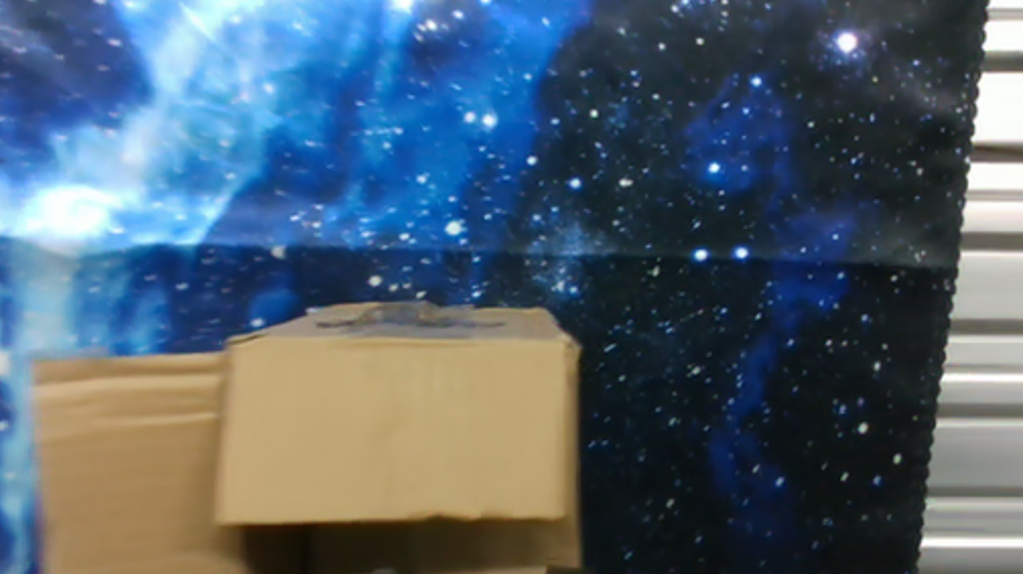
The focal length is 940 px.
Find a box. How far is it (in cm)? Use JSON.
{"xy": [402, 400], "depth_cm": 27.7}
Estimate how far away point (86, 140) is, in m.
0.419
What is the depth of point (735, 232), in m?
0.414
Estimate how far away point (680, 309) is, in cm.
41.8
